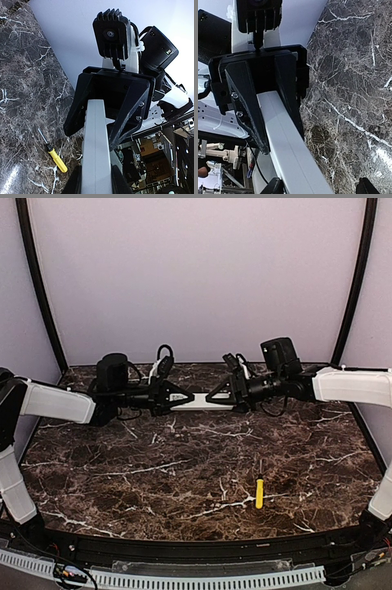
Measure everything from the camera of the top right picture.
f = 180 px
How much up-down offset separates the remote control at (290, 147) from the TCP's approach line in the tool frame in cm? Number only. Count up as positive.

2

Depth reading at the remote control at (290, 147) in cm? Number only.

10

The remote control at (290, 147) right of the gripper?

no

